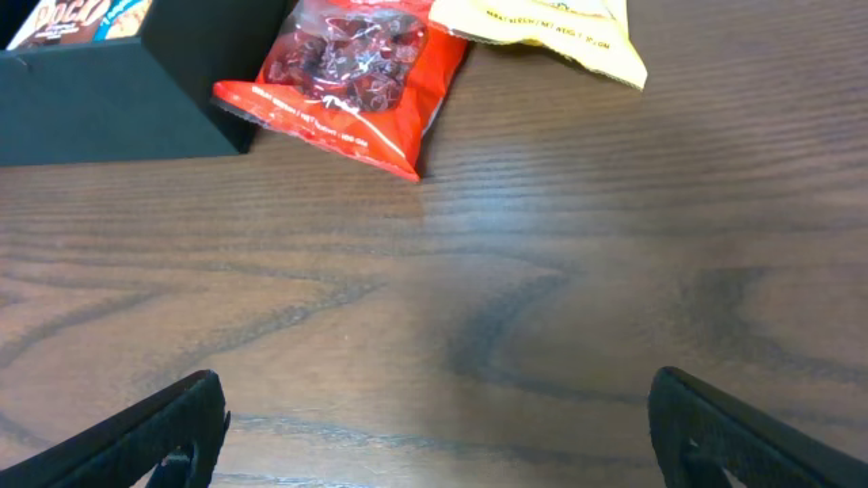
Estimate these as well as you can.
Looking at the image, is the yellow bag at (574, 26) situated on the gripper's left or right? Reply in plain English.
To bring the tool in line with the yellow bag at (574, 26), nudge it right.
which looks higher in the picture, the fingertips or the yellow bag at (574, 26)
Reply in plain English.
The yellow bag at (574, 26) is higher in the picture.
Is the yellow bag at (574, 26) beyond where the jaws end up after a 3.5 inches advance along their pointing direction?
yes
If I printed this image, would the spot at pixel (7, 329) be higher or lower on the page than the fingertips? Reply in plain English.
In the image, the spot at pixel (7, 329) appears higher than the fingertips.
